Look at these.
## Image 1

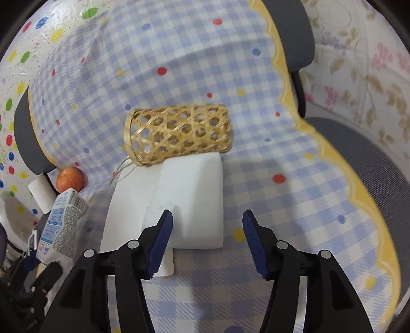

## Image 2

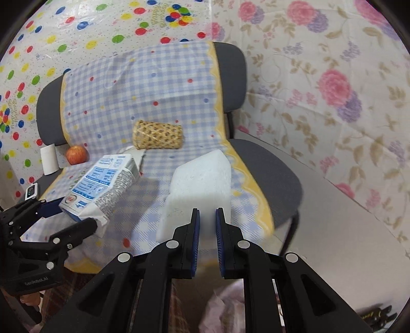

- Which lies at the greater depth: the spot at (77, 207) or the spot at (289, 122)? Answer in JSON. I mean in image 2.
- {"answer": "spot at (289, 122)"}
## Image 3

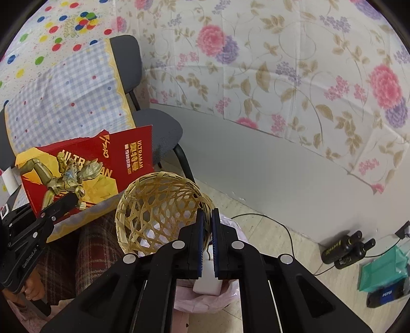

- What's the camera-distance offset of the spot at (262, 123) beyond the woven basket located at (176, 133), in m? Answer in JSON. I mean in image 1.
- {"answer_m": 0.072}
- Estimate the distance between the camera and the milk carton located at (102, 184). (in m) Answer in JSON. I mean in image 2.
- {"answer_m": 0.153}
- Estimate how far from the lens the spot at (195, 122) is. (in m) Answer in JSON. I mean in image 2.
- {"answer_m": 0.498}
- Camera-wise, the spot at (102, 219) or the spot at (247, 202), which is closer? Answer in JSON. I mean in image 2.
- {"answer": "spot at (102, 219)"}
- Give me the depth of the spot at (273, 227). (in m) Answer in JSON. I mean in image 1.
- {"answer_m": 0.129}
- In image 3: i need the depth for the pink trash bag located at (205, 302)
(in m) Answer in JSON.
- {"answer_m": 0.267}
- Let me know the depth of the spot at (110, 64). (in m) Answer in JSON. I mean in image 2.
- {"answer_m": 0.343}
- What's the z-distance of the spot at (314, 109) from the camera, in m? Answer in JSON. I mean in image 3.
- {"answer_m": 0.308}
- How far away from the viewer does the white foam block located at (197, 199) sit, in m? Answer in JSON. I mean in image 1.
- {"answer_m": 0.136}
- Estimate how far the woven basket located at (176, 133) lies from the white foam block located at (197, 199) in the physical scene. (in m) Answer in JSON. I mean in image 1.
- {"answer_m": 0.090}
